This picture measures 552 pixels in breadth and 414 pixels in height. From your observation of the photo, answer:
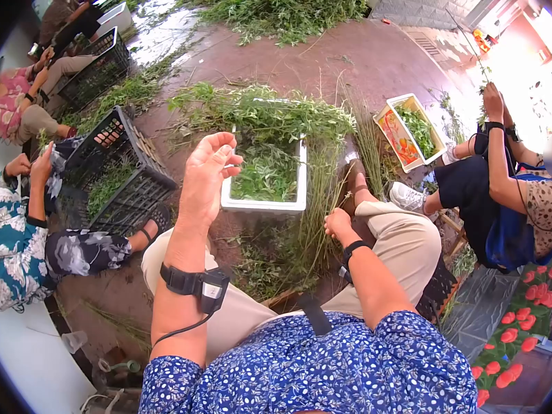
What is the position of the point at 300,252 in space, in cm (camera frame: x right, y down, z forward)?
(8.8, 16.5, 75.6)

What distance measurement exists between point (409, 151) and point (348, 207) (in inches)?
16.73

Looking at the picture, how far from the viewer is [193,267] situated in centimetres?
28.0

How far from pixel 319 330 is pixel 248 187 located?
1.585 ft

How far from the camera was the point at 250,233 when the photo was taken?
790mm

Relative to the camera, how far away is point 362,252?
430 millimetres

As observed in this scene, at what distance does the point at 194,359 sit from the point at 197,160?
0.305m

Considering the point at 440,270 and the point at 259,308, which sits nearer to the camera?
the point at 259,308

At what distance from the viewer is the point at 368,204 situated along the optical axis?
0.614 meters

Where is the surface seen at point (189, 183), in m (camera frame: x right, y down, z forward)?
(-0.115, -0.031, 0.265)

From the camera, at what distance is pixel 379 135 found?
0.867 metres

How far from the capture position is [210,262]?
41.2 centimetres

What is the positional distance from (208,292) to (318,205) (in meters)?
0.567

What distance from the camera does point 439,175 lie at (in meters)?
0.561

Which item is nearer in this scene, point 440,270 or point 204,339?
point 204,339

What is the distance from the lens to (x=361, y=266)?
40.4cm

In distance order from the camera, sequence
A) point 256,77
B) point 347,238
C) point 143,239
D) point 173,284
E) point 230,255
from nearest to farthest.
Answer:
point 173,284
point 347,238
point 143,239
point 230,255
point 256,77

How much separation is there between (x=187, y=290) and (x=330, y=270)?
0.621 m

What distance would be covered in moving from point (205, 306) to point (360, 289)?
292 mm

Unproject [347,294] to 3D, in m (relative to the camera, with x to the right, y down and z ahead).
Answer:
(0.169, 0.210, 0.457)

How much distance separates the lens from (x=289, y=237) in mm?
805

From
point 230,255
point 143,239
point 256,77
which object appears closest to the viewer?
point 143,239
